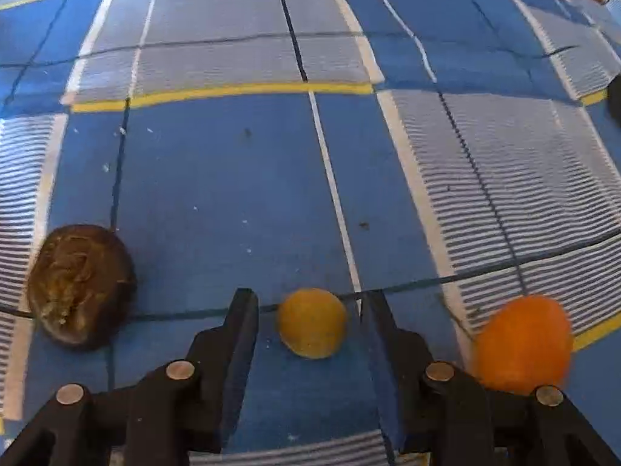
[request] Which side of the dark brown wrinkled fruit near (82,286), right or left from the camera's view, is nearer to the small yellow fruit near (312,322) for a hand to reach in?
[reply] Right
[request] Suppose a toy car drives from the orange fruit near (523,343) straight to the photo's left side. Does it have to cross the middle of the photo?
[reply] Yes
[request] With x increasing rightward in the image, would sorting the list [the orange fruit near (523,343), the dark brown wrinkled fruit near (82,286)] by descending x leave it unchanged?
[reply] Yes
